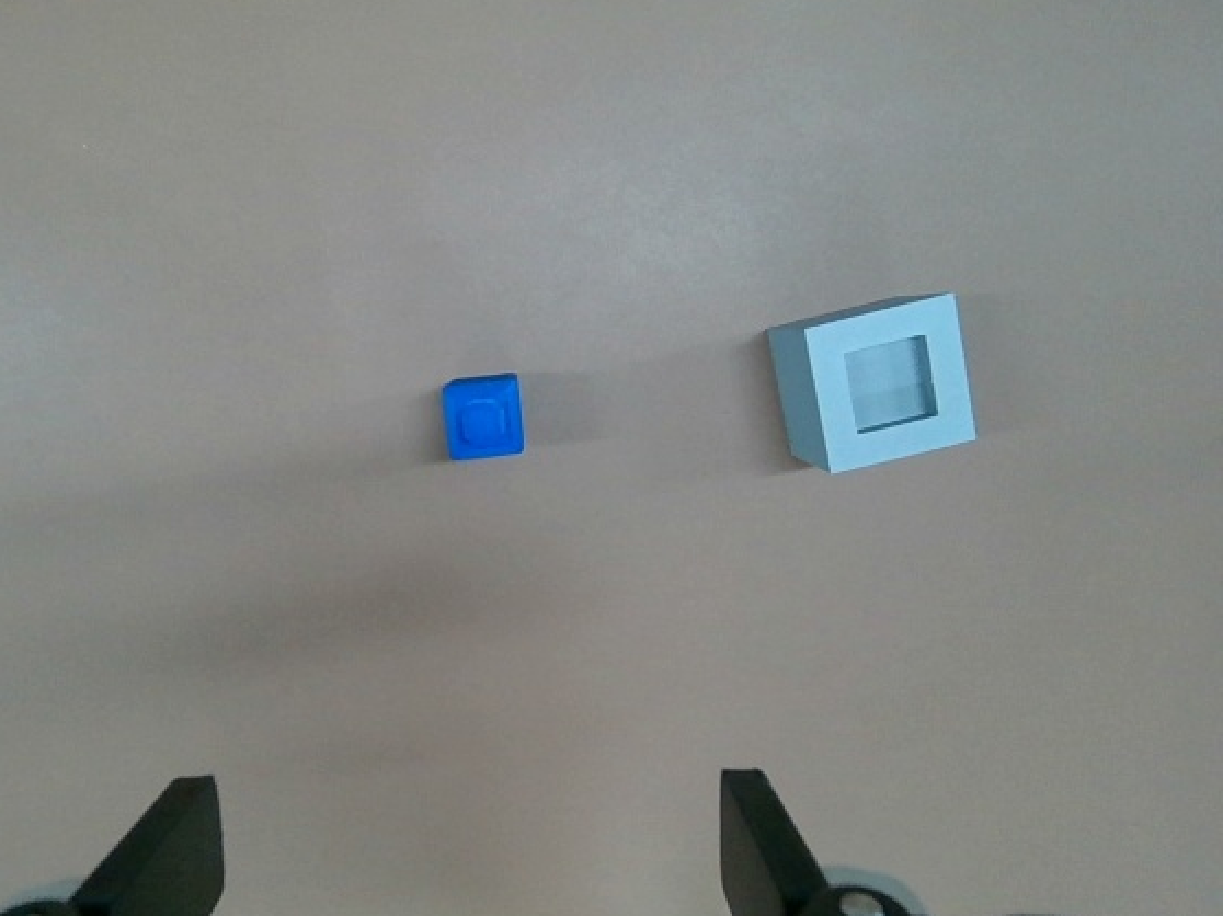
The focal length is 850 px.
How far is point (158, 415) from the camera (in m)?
0.58
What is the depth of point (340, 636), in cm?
60.6
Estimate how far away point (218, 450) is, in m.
0.58
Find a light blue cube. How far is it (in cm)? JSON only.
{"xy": [875, 384], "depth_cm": 51.0}
